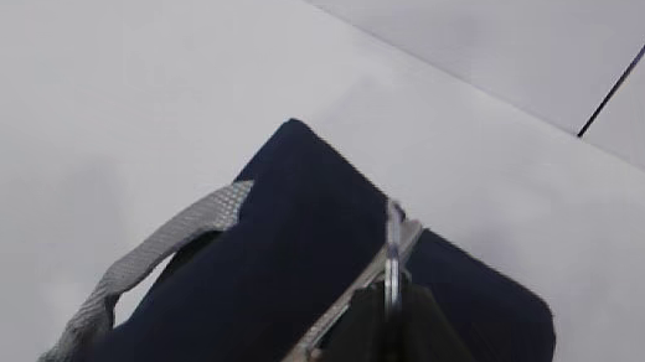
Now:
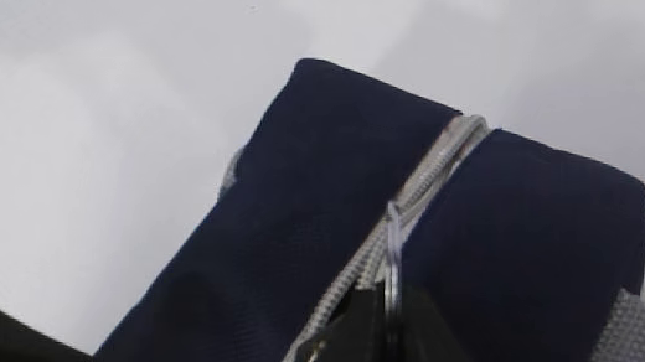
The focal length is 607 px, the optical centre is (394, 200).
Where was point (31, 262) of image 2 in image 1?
out of view
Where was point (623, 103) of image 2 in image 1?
[472, 217]
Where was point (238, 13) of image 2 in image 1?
[115, 64]
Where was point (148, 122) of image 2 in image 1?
out of view
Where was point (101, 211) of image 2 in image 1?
out of view
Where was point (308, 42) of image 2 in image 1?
[185, 107]
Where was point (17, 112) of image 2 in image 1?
out of view
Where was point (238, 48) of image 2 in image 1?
[108, 100]
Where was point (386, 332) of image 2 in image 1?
on the gripper
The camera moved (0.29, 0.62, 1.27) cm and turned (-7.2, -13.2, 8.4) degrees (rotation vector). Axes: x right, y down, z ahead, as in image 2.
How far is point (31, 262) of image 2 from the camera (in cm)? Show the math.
Match in image 1: out of view, so can't triangulate
Depth by eye: about 40.6 cm
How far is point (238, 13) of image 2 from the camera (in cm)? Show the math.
Match in image 1: (115, 64)
Lens distortion: small
With the camera's turn undone = (115, 64) rotated by (7.2, 13.2, -8.4) degrees = (244, 26)
Parallax in y = 26 - 13 = 13 px
Pixels from centre = 26 - 200 = -174 px
Depth = (focal length * move down - pixels from centre * move ahead) / parallax = (607 * 0.62 - (-174) * 1.27) / 13 = (376.34 - (-220.98)) / 13 = 597.32 / 13 = 45.9 cm
